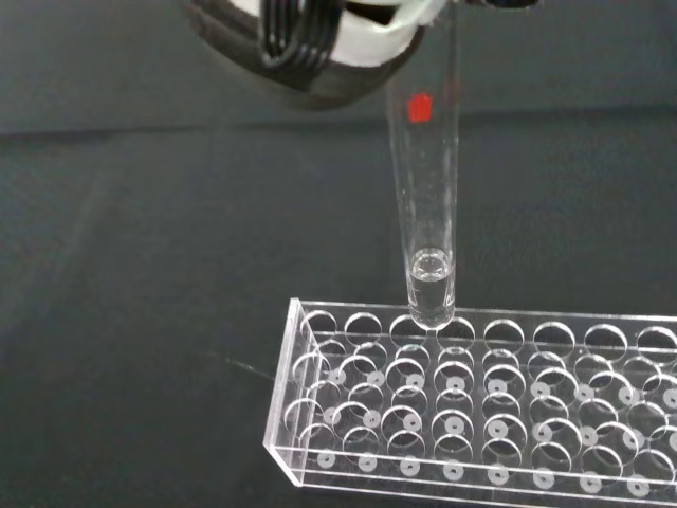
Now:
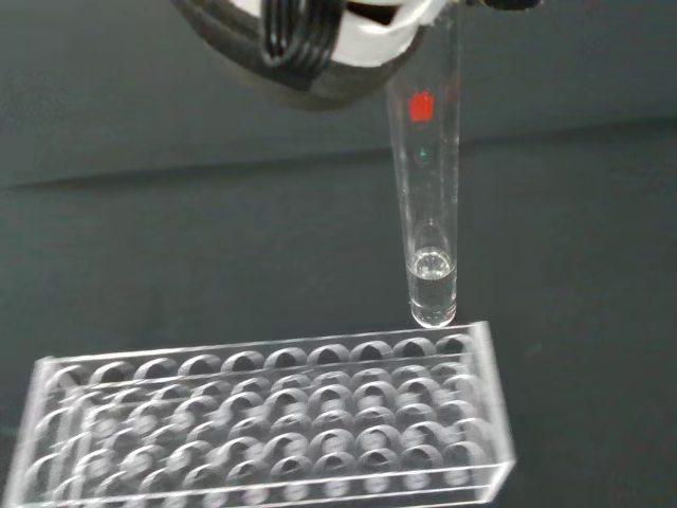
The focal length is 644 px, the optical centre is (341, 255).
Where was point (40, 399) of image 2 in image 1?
[293, 341]
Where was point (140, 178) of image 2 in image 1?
[375, 125]
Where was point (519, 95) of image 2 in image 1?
out of view
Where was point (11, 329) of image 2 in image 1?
[249, 267]
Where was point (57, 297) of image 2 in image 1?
[293, 240]
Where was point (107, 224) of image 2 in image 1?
[342, 171]
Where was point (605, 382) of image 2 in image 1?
out of view
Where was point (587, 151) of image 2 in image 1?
out of view
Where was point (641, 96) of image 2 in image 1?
out of view
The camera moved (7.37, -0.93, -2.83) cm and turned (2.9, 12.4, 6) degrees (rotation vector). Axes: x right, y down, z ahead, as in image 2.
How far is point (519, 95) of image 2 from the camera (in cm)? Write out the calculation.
In image 1: out of view, so can't triangulate
Depth ≈ 58.8 cm
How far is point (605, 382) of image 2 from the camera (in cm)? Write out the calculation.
In image 1: out of view, so can't triangulate
Depth ≈ 42.5 cm
